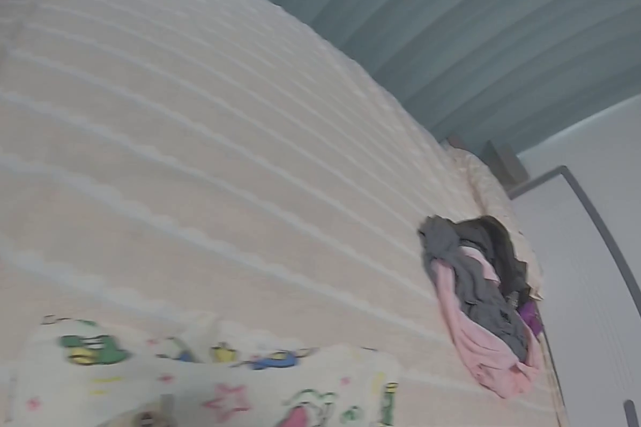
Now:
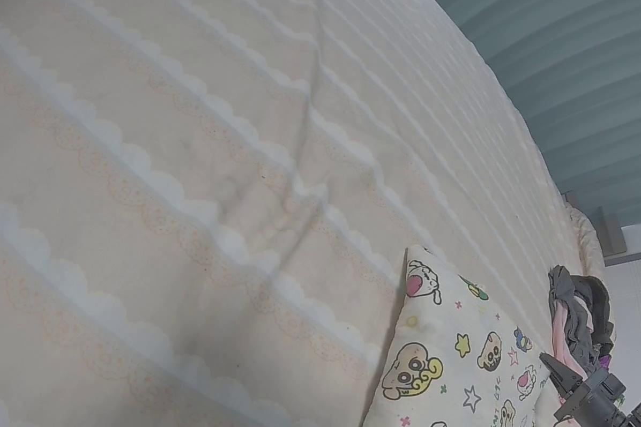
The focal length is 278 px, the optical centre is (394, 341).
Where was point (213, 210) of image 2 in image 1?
out of view
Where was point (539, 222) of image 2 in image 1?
[391, 172]
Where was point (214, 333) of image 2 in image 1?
out of view
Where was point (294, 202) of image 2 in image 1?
out of view
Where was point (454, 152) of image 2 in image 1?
[180, 131]
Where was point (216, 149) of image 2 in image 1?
out of view
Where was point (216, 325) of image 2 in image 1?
out of view
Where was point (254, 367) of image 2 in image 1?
out of view
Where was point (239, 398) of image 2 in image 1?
out of view
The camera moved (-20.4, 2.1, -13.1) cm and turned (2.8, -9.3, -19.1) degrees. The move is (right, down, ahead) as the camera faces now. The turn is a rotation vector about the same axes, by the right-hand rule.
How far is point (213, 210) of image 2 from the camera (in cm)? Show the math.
In image 1: out of view, so can't triangulate
Depth ~ 14.2 cm
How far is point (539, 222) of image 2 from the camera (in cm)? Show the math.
In image 1: (391, 172)
Lens distortion: too large to triangulate
Depth ~ 68.5 cm
